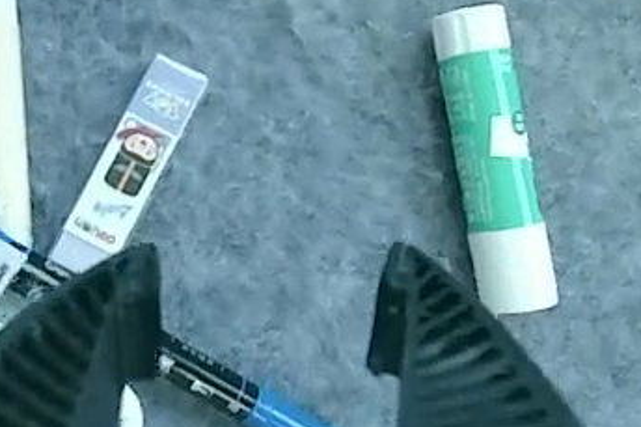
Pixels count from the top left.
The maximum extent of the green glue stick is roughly 8.1cm.
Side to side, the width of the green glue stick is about 1.9cm.
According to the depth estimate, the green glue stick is 22.1cm from the camera.
